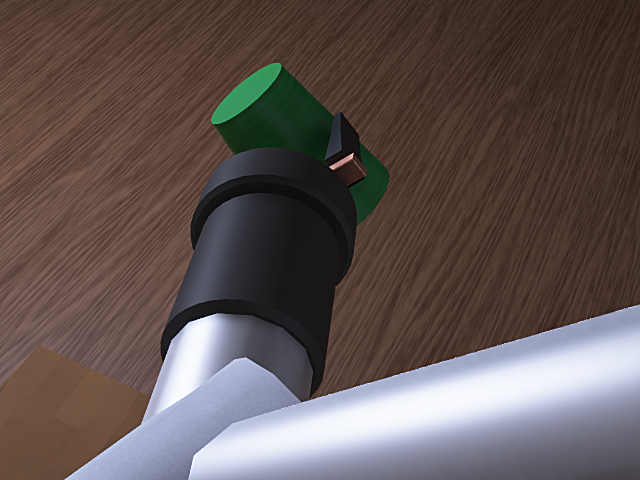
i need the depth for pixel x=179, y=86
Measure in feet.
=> 8.8 ft
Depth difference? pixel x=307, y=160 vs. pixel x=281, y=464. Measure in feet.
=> 0.5 ft
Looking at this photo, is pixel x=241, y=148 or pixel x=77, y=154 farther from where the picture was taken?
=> pixel x=77, y=154
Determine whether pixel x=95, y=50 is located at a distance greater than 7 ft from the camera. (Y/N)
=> Y
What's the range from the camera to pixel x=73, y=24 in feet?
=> 9.8 ft
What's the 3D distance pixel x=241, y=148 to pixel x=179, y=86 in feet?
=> 7.8 ft
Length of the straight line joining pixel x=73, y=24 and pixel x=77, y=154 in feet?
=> 2.7 ft
